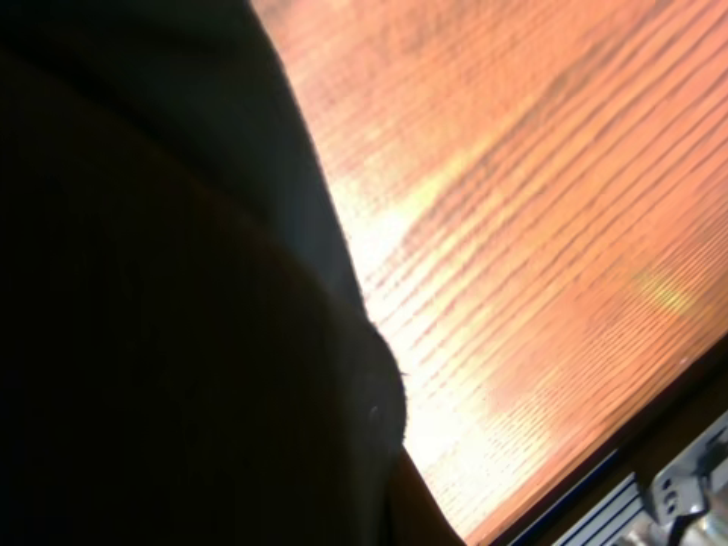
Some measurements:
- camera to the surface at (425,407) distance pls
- Approx. 6.9 inches
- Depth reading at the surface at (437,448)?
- Approx. 7.5 inches
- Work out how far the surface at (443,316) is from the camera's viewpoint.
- Approx. 6.3 inches
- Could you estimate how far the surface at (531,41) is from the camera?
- Approx. 5.1 inches
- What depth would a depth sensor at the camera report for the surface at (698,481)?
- Approx. 9.8 inches
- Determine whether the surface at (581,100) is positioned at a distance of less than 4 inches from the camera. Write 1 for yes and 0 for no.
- 0
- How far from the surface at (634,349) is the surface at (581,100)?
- Approx. 5.2 inches
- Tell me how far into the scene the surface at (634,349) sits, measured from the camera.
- Approx. 8.8 inches
